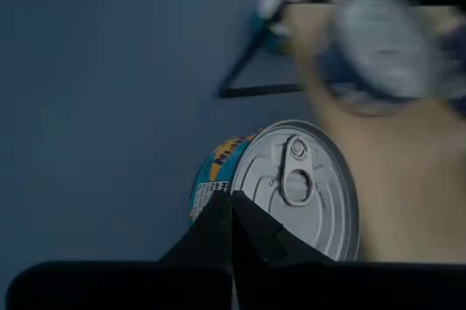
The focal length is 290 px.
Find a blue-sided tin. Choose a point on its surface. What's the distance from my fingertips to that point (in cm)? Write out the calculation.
Where the fingertips would meet: pixel (225, 202), depth: about 10.9 cm
Blue-sided tin: pixel (459, 42), depth: about 21.0 cm
Forward = object depth - fingertip depth = 21.0 - 10.9 = 10.1 cm
Right of the fingertips: about 18.3 cm
Down from the fingertips: about -10.2 cm
Straight-line distance = sqrt(forward^2 + right^2 + down^2) = sqrt(10.1^2 + 18.3^2 + (-10.2)^2) = 23.3 cm
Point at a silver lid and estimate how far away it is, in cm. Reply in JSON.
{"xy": [383, 37], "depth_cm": 18.5}
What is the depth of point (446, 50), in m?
0.22
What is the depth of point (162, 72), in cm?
33.8
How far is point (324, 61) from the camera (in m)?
0.19
